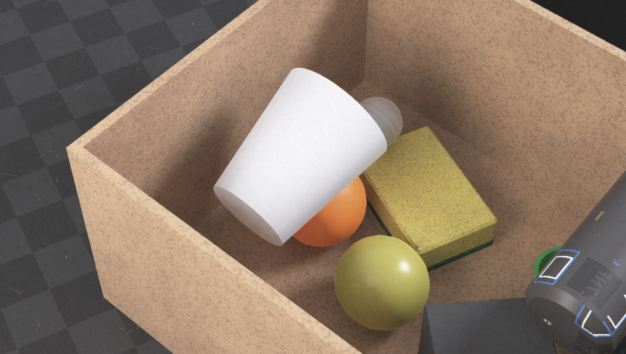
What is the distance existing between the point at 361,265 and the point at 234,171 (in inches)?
4.28

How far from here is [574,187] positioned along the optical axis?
2.941ft

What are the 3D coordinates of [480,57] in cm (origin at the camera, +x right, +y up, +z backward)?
(12.5, 8.9, -87.7)

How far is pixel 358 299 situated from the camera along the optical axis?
80.4 cm

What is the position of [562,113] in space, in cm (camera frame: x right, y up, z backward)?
(18.1, 4.6, -85.4)

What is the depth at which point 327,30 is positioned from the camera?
0.901 m

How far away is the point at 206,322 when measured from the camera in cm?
75.3

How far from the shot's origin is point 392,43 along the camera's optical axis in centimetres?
94.0

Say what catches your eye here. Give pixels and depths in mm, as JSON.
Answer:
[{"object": "cup", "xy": [298, 156], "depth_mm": 772}]

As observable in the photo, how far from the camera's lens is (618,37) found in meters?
1.510

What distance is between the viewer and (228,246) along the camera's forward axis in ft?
2.920

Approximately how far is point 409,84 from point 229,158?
0.170 meters

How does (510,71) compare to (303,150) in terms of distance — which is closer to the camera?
(303,150)

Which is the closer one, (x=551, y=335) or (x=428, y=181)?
(x=551, y=335)

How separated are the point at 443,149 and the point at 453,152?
0.135 ft

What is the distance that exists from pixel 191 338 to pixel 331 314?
11.4cm

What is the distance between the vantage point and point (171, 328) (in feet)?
2.642

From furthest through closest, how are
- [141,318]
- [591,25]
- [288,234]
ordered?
[591,25]
[141,318]
[288,234]
